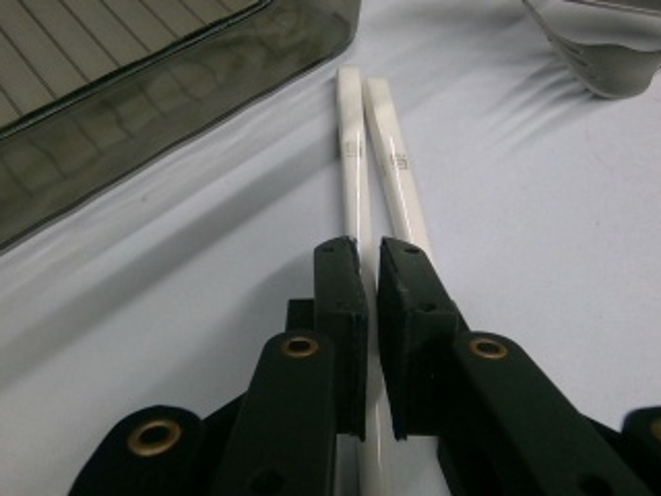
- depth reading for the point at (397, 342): 78 millimetres.
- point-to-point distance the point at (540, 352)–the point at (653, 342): 31 millimetres.
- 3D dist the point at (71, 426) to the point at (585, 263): 135 millimetres.
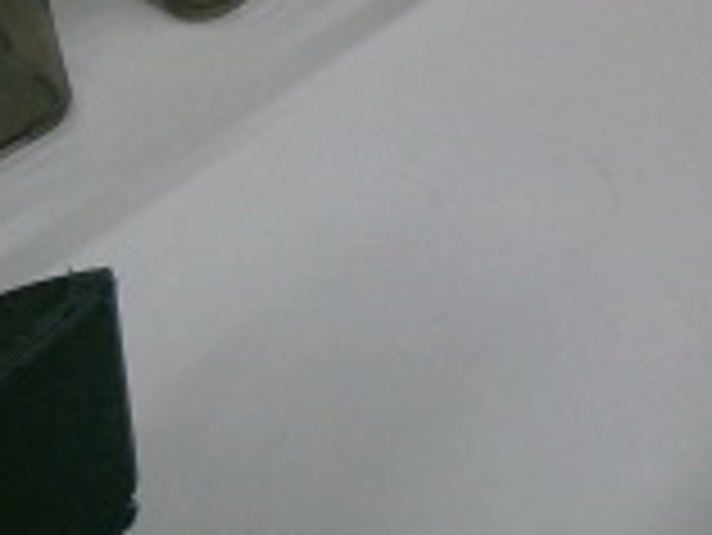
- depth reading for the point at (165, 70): 234 millimetres.
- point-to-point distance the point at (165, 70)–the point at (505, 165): 81 millimetres.
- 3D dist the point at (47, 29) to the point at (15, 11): 9 millimetres.
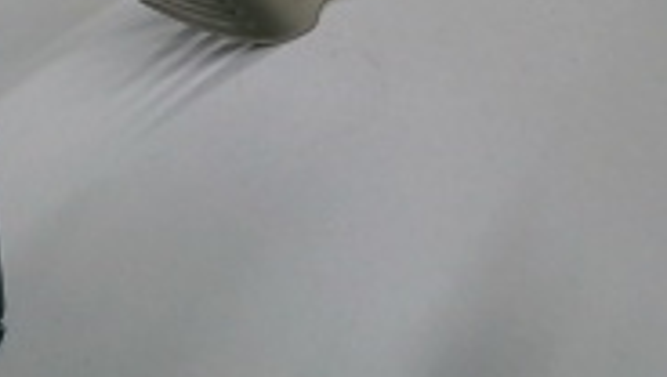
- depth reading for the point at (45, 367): 152 millimetres.
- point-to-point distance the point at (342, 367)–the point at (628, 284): 70 millimetres.
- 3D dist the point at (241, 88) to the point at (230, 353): 73 millimetres.
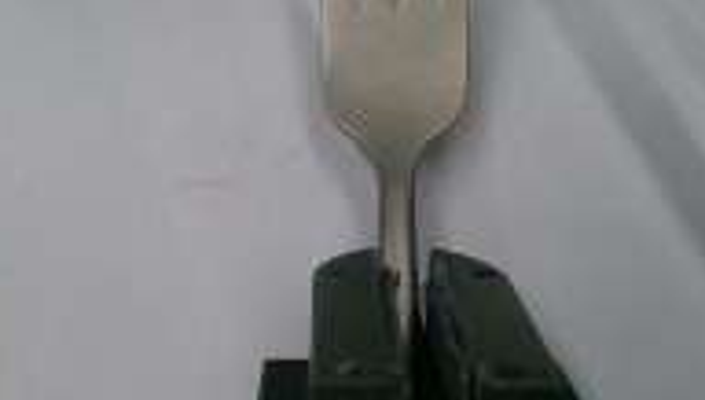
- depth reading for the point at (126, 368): 116 millimetres.
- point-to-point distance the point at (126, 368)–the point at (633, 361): 74 millimetres.
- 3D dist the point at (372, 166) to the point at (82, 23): 65 millimetres.
